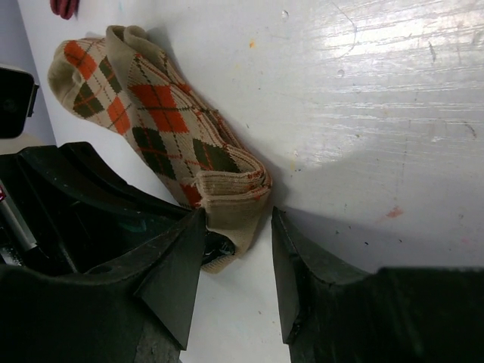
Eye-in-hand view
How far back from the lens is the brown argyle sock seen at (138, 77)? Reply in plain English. The camera is separated from the brown argyle sock seen at (138, 77) by 181 millimeters.
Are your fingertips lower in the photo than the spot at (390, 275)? No.
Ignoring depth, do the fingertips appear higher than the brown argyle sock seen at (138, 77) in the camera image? No.
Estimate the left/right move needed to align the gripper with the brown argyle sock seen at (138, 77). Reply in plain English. To be in line with the brown argyle sock seen at (138, 77), the fingertips should slide 63 millimeters to the left.
